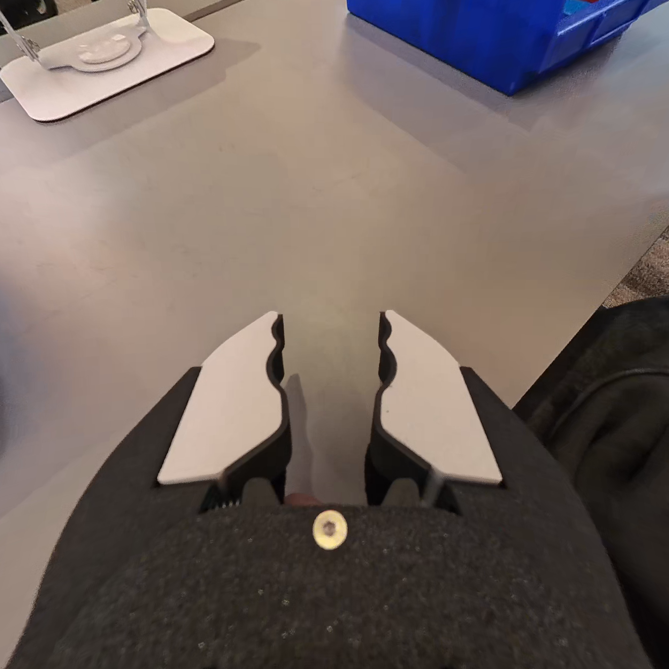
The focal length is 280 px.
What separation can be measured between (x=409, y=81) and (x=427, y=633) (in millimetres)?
405

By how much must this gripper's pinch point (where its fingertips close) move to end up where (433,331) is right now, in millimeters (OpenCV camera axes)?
(64, 7, 36)

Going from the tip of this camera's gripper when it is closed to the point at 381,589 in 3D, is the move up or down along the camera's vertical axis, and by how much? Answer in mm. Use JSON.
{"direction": "down", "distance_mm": 48}

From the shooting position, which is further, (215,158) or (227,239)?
(215,158)

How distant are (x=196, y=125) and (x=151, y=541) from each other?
35.6cm

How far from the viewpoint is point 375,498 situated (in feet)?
0.471

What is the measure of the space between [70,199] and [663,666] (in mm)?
483

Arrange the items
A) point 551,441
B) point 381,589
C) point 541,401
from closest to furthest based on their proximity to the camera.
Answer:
point 381,589 < point 551,441 < point 541,401

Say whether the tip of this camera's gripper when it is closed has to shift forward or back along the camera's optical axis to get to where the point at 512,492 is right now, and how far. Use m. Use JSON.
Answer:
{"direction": "back", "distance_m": 0.085}

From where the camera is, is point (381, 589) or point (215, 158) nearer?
point (381, 589)

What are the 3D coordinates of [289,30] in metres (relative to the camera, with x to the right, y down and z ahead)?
(-0.058, -0.385, 0.355)

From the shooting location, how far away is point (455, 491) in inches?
2.30

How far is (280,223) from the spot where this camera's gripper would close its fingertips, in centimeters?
12.0

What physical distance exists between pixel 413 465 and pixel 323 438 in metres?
0.099

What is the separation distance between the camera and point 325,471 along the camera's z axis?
5.90 inches

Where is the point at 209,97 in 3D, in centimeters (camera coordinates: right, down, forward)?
(-13.4, -25.5, 30.2)

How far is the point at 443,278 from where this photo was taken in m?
0.195

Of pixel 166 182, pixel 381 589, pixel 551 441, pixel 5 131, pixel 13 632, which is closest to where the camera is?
pixel 381 589

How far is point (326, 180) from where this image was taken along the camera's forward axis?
24.1cm

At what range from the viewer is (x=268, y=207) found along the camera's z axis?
0.760ft

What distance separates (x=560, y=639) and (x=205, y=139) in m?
0.364

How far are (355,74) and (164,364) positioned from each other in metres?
0.354

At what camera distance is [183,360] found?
18.0 cm

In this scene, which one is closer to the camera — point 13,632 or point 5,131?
point 13,632

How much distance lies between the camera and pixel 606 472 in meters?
0.168

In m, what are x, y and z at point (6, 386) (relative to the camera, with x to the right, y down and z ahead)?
(-0.209, 0.033, 0.178)

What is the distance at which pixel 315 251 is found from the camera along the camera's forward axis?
0.211 metres
